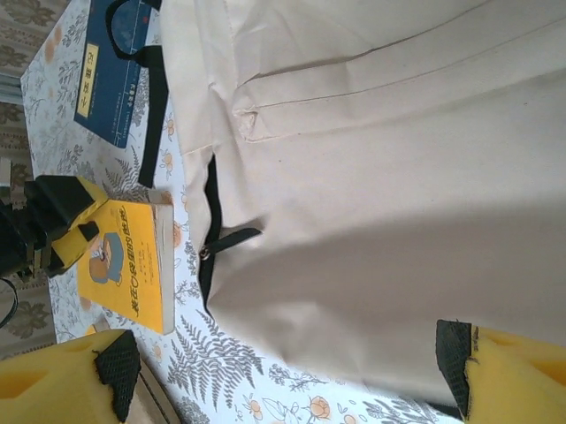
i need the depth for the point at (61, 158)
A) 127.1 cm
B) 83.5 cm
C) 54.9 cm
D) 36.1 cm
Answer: C)
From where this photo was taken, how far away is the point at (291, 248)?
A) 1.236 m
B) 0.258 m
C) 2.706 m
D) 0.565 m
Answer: B)
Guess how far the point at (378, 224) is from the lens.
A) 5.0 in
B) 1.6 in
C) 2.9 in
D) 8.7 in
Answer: D)
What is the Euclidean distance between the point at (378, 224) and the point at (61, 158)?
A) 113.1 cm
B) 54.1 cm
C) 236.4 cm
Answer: B)
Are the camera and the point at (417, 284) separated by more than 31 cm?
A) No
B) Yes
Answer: A)
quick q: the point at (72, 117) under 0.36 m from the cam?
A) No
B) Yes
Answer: A)
